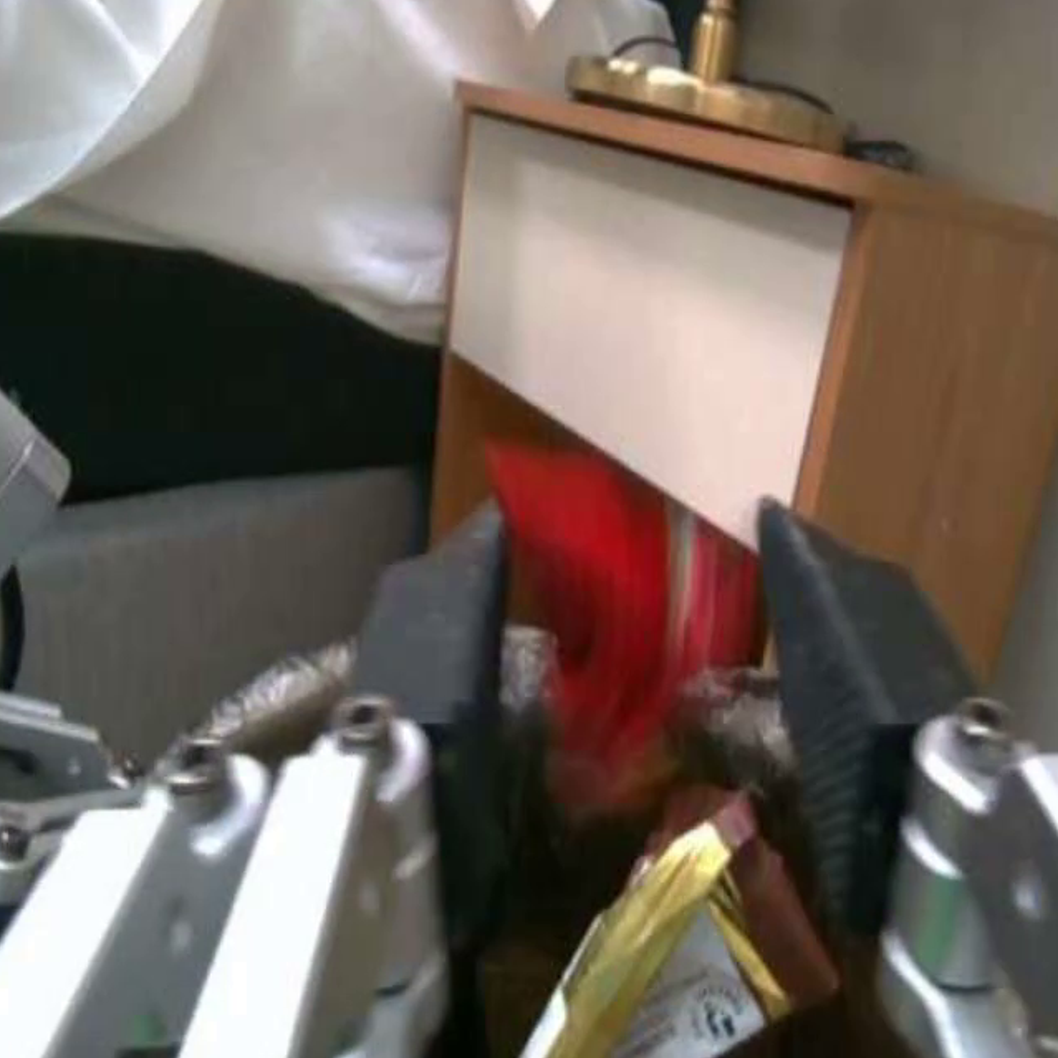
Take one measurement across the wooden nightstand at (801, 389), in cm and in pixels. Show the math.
Physical span ≈ 47.2 cm
Edge pixels: (451, 298), (1052, 454)
Apparent span = √((1052 − 451)² + (454 − 298)²) = 621 px
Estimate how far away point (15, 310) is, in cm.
51.1
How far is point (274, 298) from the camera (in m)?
0.62
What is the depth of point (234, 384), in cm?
62.3
